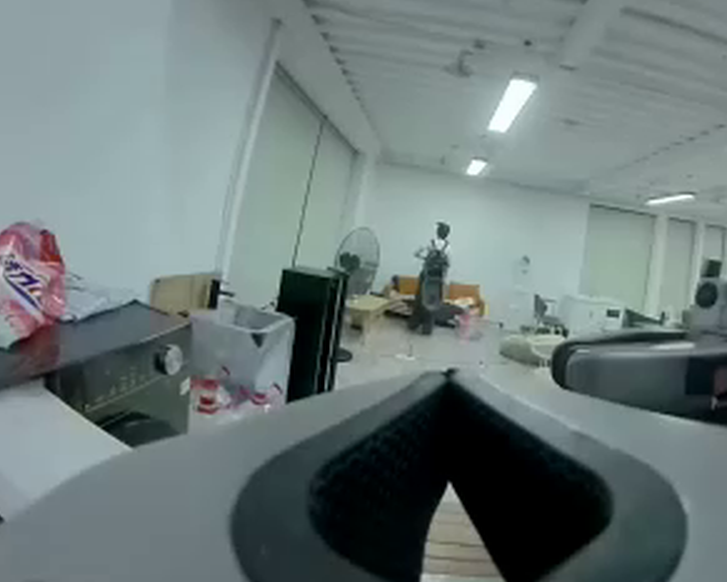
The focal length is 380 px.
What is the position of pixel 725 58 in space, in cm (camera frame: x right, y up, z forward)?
(232.4, 137.4, 141.3)

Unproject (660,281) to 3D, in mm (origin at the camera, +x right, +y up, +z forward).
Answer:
(4854, -88, 5140)

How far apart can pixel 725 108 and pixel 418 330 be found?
4506mm

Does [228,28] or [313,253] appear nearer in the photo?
[228,28]

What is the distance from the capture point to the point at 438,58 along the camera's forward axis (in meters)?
2.664

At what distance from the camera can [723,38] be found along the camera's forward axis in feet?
4.141

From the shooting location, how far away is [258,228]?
3.270 m

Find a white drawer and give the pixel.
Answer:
[33,433]

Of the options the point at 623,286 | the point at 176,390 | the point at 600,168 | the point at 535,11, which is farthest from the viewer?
the point at 623,286

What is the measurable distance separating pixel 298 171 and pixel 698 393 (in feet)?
13.213

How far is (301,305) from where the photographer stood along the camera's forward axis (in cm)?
279.6

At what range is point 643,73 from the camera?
1.953 m

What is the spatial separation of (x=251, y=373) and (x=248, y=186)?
157.2cm

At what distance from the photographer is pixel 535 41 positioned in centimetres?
202.5

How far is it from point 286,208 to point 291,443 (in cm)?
385.6

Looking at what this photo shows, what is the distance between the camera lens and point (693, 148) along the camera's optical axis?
9.495 ft

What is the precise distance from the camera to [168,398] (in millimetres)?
876
